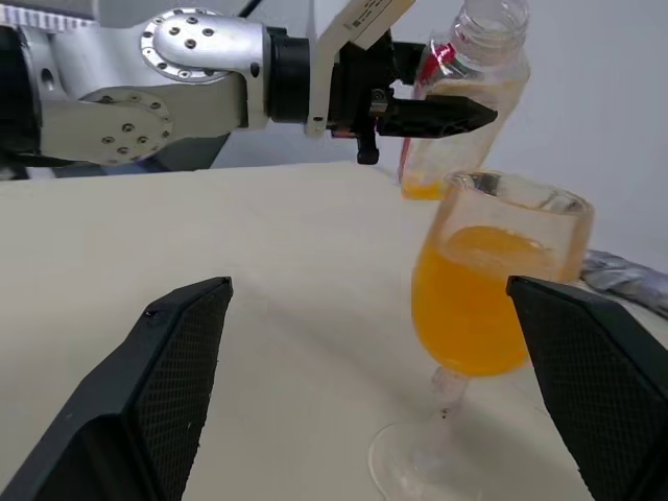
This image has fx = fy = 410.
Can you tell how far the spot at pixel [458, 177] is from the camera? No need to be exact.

20 centimeters

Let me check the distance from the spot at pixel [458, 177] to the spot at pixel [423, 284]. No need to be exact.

5 centimeters

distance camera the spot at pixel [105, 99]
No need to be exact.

20 centimeters

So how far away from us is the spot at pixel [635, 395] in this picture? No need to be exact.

6 centimeters

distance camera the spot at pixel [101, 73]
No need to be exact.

19 centimeters

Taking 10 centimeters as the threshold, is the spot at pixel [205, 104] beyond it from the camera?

Yes

